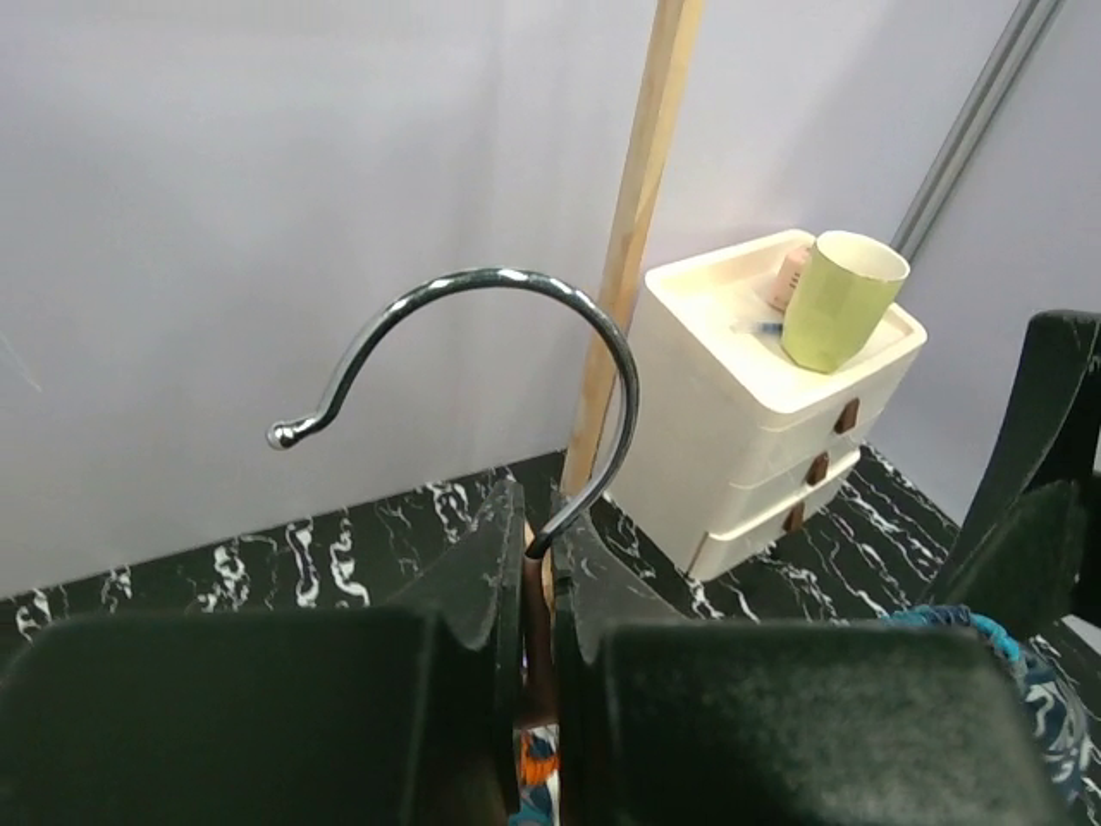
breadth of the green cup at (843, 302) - 7.7cm
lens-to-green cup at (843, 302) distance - 58.1cm
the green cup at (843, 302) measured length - 12.9cm
